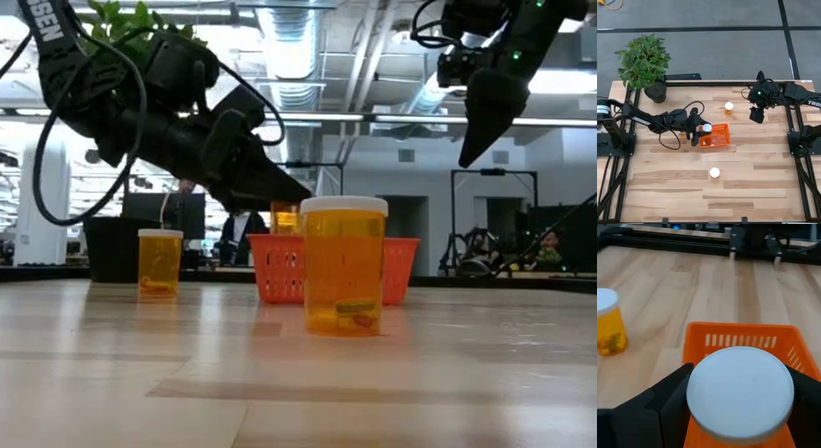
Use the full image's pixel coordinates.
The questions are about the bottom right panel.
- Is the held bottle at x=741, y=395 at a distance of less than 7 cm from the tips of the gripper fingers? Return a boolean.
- True
